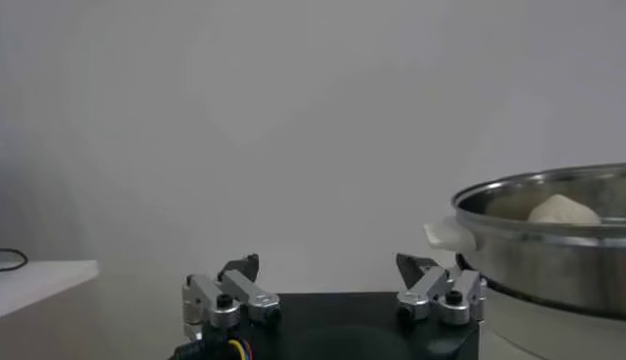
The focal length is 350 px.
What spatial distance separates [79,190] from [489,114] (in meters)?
0.844

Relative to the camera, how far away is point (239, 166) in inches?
27.31

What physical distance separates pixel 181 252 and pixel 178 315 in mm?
141

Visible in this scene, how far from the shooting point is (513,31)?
637mm

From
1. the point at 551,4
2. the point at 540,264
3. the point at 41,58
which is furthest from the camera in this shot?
the point at 41,58

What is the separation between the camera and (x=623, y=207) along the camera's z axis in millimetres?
447

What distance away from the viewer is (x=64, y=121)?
70.3 centimetres

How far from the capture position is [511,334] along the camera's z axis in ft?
1.074

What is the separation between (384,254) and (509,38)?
47.2cm

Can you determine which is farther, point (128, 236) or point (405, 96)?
point (128, 236)

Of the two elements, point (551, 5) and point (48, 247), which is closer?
point (551, 5)

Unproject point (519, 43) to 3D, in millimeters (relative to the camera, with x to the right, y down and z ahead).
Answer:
(383, -253, 639)

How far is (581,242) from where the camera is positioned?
0.855ft

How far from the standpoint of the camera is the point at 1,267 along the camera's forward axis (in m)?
0.534

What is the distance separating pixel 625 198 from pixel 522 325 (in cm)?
27.2

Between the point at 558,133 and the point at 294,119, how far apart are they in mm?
506

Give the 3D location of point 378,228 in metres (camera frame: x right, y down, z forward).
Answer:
(0.130, 0.098, 0.694)

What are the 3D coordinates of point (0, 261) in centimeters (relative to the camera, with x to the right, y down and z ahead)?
(-58.4, 15.2, 63.5)

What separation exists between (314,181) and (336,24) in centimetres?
30.2

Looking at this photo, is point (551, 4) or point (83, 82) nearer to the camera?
point (551, 4)

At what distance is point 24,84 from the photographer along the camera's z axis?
2.294ft

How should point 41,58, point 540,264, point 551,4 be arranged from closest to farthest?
point 540,264
point 551,4
point 41,58

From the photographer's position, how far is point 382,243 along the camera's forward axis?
697mm
